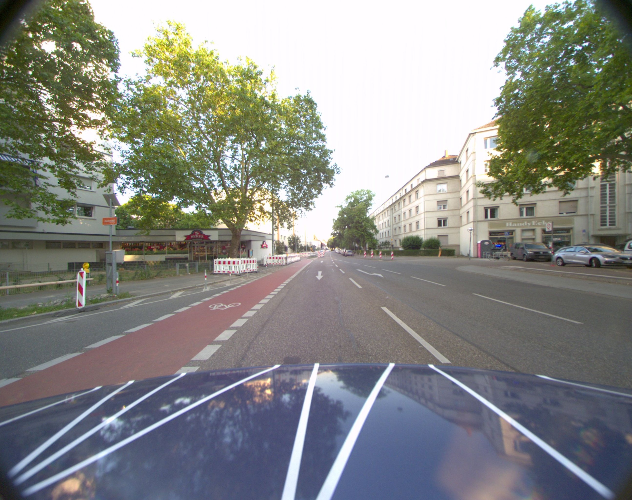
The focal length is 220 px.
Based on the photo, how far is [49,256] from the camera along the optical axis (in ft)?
63.8

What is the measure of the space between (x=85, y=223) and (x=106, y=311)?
872 inches

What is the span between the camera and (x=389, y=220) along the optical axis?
63961 mm

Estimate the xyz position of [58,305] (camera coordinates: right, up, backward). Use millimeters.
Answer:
(-8326, -1708, -7134)

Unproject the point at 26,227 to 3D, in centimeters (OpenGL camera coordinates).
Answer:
(-2366, 207, -1808)

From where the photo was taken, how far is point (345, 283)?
11.1 m

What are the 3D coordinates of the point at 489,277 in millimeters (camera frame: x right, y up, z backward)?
(9564, -1381, -12322)

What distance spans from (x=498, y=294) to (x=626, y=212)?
103ft

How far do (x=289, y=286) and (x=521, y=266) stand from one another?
17.5 m

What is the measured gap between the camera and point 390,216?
2476 inches

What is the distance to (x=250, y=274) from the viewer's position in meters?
16.7

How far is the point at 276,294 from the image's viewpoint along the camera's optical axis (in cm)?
873

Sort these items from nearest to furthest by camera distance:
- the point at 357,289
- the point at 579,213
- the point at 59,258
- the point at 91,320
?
1. the point at 91,320
2. the point at 357,289
3. the point at 59,258
4. the point at 579,213

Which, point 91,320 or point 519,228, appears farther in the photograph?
point 519,228

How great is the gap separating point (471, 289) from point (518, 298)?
1.57m

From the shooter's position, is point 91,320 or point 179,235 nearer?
point 91,320

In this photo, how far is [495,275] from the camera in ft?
42.8

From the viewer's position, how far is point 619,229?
24.1 m

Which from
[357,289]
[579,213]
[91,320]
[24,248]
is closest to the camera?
[91,320]

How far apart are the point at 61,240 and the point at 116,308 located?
1910cm

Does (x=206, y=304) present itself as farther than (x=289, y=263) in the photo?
No

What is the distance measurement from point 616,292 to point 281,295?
12.3m

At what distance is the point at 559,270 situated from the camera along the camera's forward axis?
1318 cm
